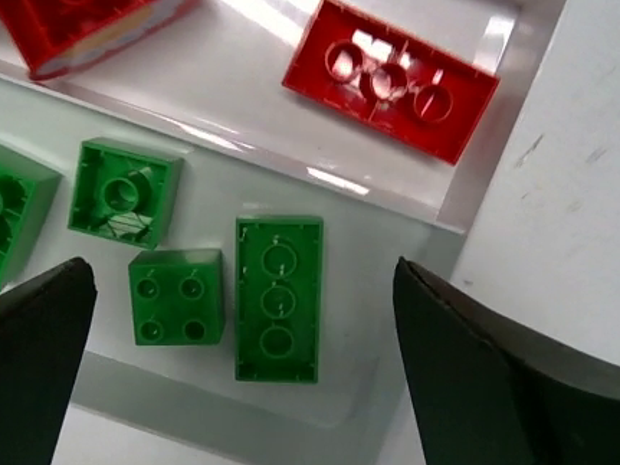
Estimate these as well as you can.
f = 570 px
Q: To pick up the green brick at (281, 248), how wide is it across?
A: 3.1cm
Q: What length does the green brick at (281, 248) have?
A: 6.5cm
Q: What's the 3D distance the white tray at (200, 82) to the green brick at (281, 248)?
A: 6.8cm
